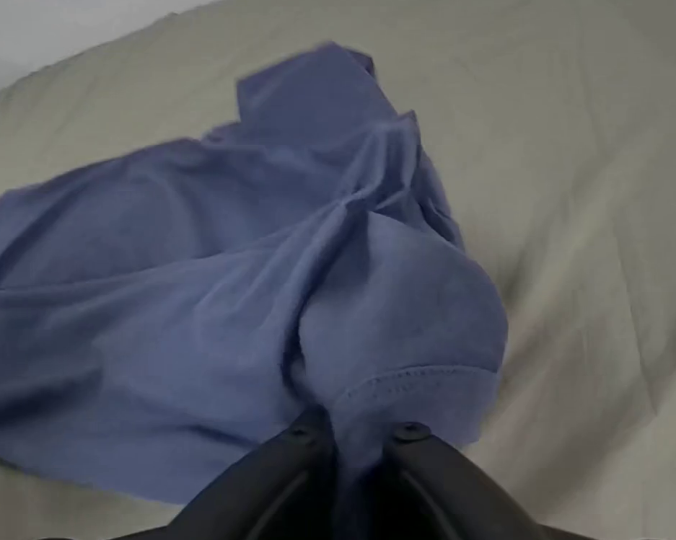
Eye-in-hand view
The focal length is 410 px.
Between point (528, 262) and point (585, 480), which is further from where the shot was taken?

point (528, 262)

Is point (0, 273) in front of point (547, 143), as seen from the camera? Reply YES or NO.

NO

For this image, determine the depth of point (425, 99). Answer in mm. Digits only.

338

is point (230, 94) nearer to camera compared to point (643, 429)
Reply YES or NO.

NO

